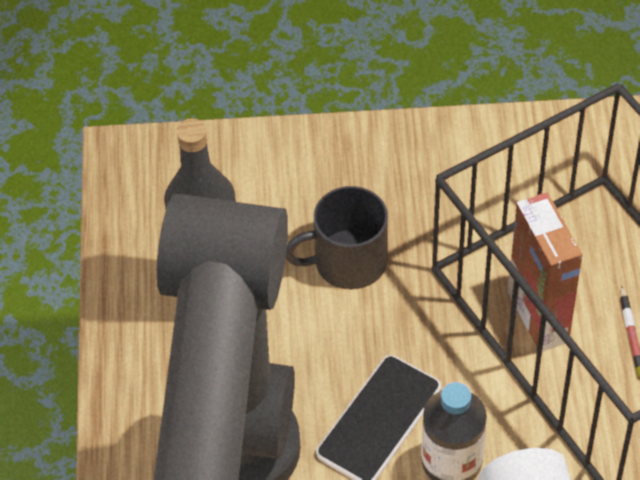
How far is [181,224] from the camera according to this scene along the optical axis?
71.09 inches

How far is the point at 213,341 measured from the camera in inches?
69.34

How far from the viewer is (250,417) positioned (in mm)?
2005

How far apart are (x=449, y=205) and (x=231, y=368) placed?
623 mm

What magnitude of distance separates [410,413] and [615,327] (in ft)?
0.848

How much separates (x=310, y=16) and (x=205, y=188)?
160.2 centimetres

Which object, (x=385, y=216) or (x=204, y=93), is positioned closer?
(x=385, y=216)

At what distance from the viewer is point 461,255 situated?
2156 mm

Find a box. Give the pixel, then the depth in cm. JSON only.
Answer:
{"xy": [545, 265], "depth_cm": 207.2}

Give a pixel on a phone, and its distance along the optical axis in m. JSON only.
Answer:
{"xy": [378, 419], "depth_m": 2.142}

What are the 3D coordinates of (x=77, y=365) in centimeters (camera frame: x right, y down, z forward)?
(-39.3, 20.3, 319.7)

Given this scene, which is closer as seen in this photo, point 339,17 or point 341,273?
point 341,273

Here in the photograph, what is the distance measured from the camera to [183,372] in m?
1.753

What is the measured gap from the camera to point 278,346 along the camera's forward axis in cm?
220.8

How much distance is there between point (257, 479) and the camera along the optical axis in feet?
6.804

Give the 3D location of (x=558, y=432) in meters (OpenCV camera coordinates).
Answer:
(0.257, 0.207, 2.129)

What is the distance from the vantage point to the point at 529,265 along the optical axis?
2.127m

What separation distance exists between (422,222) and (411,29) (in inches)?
52.77

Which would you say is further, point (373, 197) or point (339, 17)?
point (339, 17)
